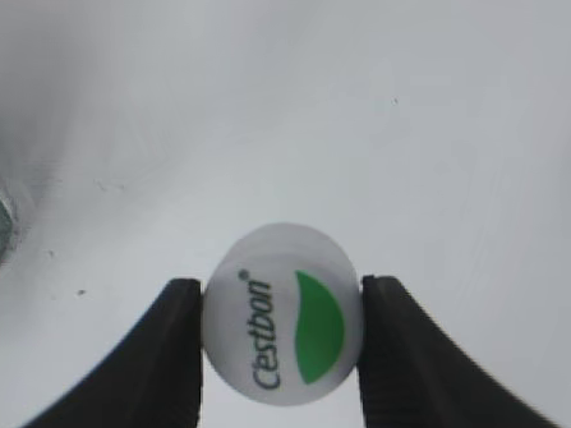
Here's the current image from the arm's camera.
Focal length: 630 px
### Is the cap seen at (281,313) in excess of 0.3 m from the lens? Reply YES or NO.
NO

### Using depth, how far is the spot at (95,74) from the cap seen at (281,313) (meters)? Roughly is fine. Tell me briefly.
0.24 m or so.

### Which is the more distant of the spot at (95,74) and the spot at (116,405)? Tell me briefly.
It would be the spot at (95,74).

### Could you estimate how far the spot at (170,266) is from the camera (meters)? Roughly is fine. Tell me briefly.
Somewhere near 0.33 m.

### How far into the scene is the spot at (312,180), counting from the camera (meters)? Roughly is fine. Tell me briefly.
0.32 m or so.

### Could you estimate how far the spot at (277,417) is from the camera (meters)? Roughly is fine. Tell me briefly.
About 0.35 m.

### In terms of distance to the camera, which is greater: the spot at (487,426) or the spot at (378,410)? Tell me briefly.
The spot at (378,410), by depth.

